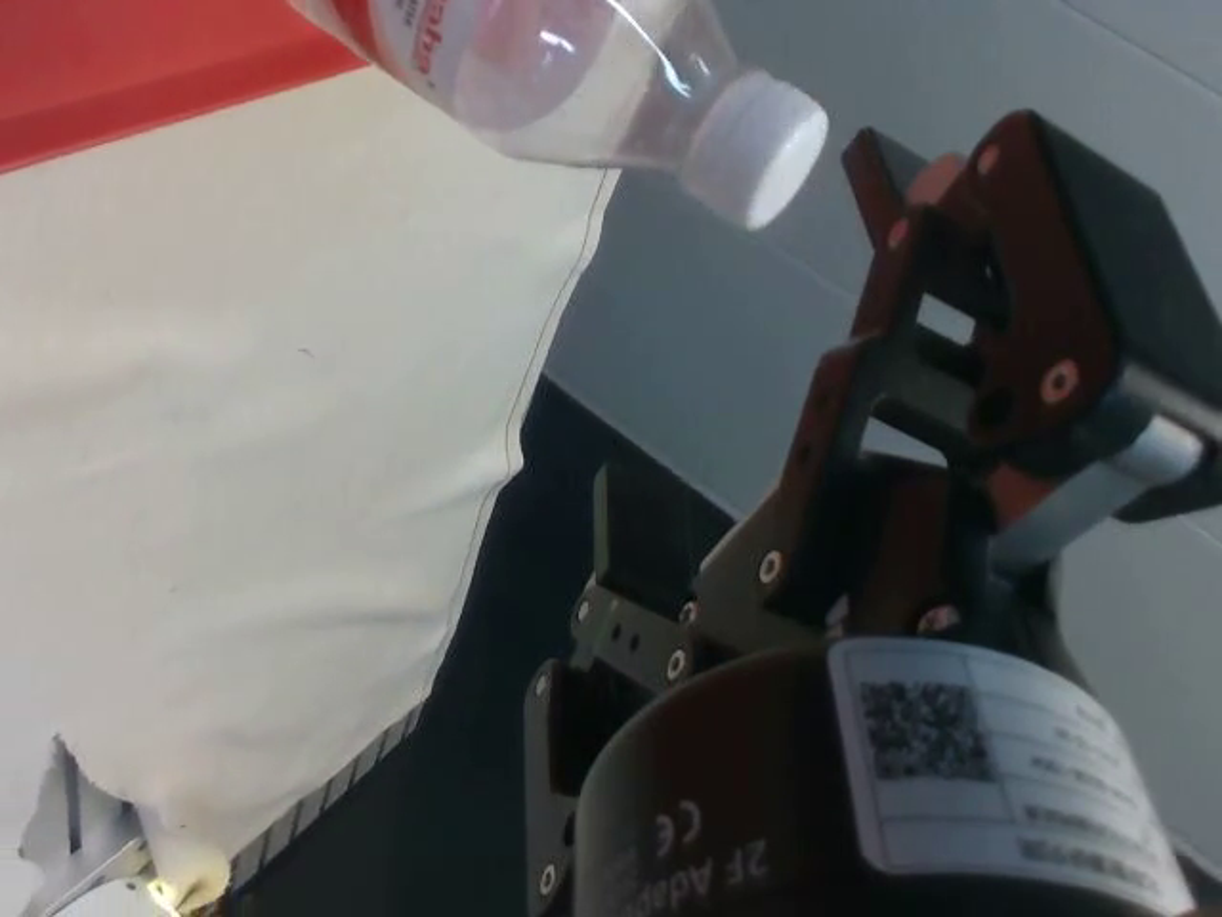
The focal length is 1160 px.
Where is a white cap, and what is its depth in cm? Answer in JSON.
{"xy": [760, 138], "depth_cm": 25.5}
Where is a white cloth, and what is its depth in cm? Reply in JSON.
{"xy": [281, 306], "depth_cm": 56.1}
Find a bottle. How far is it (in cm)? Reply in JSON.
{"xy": [621, 85], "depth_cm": 25.6}
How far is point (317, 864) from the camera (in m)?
1.210
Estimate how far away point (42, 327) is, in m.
0.441
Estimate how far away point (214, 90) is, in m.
0.415
